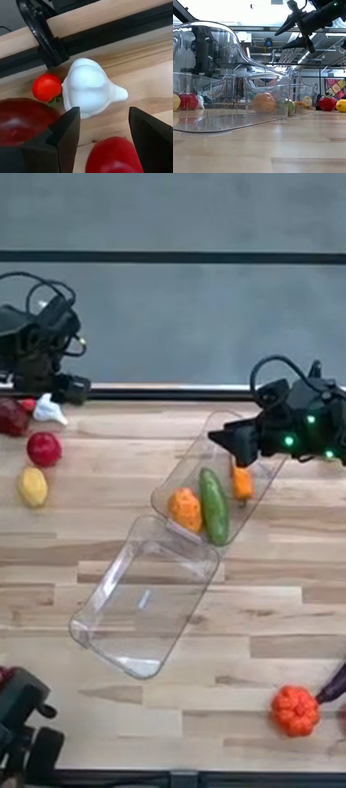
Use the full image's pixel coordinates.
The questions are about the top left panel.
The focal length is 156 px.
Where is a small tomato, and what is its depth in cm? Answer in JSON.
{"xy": [47, 86], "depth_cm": 16.5}
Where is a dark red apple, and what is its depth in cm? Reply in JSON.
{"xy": [14, 122], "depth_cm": 13.9}
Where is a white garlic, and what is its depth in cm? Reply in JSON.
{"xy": [89, 86], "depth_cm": 13.2}
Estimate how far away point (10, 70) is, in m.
0.17
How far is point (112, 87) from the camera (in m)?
0.15
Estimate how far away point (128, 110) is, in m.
0.19
